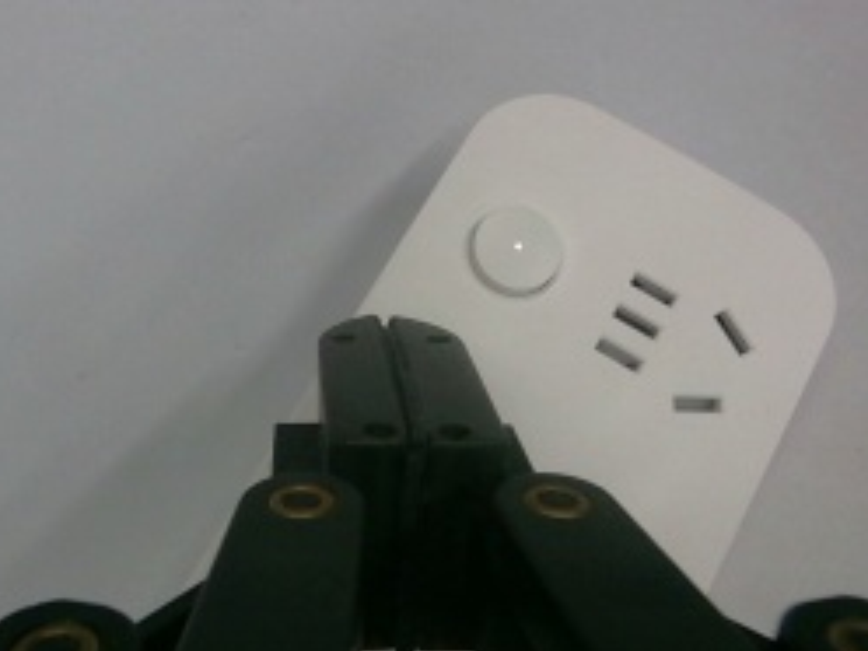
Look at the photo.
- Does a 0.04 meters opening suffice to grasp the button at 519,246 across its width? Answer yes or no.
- yes
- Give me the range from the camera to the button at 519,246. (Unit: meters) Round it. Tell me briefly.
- Depth: 0.12 meters.
